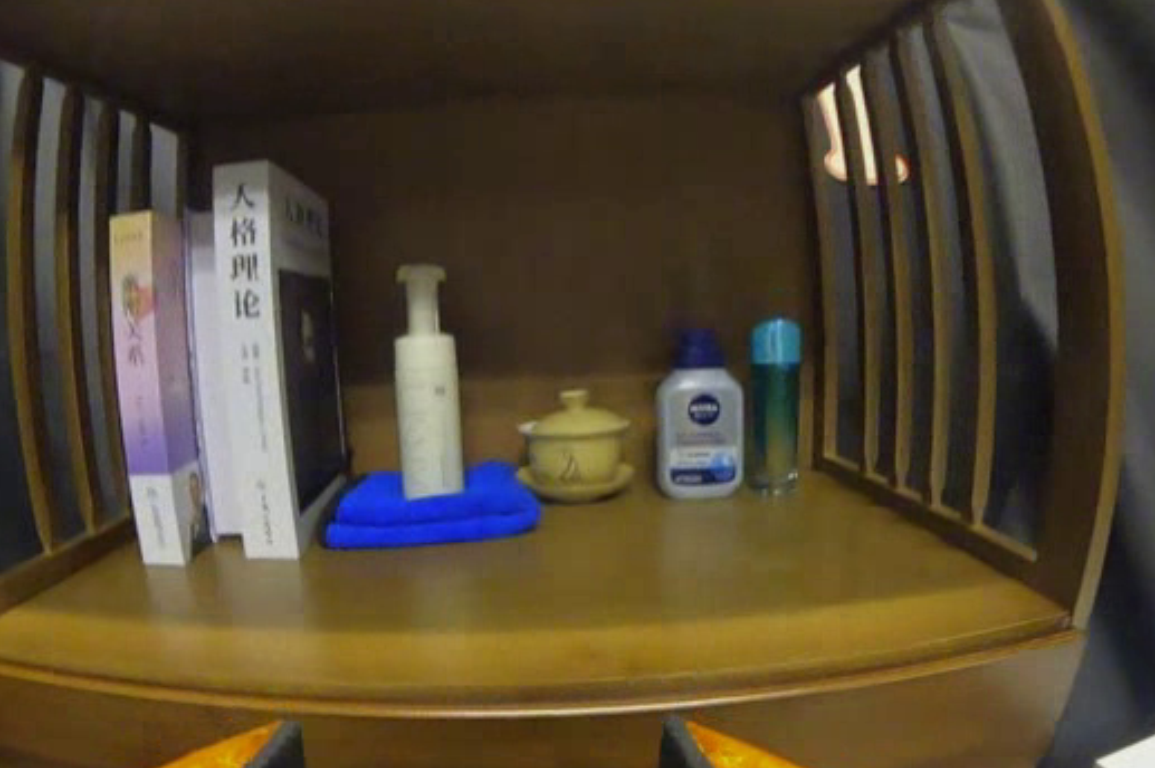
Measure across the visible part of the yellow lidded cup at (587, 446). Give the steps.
True size ≈ 7.8 cm
Endpoints: (522, 449), (634, 444)
Size in pixels = √((634 - 522)² + (449 - 444)²) = 112 px
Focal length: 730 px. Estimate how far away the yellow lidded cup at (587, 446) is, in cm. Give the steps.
Depth = focal length · true size / size in pixels = 730 · 7.8 / 112 = 50.8 cm
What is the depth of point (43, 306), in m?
0.399
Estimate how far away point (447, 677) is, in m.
0.270
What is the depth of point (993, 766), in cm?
25.1
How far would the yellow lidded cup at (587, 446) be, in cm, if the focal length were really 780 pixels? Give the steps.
Depth = focal length · true size / size in pixels = 780 · 7.8 / 112 = 54.3 cm
